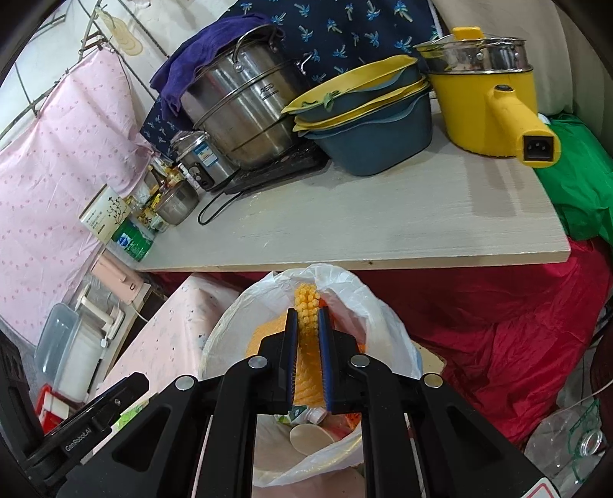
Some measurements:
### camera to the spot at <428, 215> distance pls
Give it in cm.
About 23.1 cm.

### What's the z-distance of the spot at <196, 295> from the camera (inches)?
Around 18.1 in.

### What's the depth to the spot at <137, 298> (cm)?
Depth: 79.0 cm.

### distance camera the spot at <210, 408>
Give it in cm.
It's about 6.4 cm away.

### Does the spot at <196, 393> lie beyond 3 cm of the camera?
yes

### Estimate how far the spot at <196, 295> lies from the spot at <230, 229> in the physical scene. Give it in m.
0.157 m or so.

